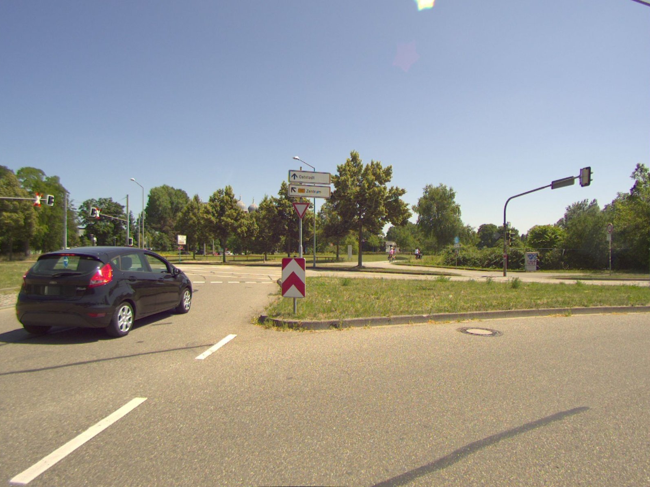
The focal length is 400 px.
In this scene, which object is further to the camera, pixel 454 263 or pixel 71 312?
pixel 454 263

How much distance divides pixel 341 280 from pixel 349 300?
5291mm

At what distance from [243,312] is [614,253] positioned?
121ft

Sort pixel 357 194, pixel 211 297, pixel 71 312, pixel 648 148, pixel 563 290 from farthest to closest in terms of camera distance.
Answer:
pixel 357 194 → pixel 648 148 → pixel 563 290 → pixel 211 297 → pixel 71 312

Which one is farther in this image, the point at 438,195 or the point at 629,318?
the point at 438,195

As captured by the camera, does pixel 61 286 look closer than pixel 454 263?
Yes

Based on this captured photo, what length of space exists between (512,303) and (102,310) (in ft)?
28.2

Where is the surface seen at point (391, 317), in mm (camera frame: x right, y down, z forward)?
(1315, 1413, 8050)

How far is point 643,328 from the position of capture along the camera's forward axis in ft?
26.2

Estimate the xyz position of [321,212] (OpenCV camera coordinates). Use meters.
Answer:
(-0.51, -3.79, 50.67)

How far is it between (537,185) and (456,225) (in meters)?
38.1

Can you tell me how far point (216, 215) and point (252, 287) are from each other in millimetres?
36676

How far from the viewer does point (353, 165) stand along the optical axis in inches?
1450

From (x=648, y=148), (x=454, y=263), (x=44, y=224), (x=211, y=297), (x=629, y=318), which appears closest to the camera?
(x=629, y=318)

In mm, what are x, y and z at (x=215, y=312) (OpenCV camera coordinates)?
(-2409, 1450, 8640)

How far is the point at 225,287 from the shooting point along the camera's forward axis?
13.9 metres

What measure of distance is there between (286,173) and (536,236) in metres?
28.7

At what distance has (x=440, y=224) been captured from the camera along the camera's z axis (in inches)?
2412

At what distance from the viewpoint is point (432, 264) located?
37662 mm

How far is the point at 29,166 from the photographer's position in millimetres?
57050

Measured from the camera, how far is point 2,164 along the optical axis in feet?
183

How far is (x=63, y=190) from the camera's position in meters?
59.7

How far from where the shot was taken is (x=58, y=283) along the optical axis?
5472 mm
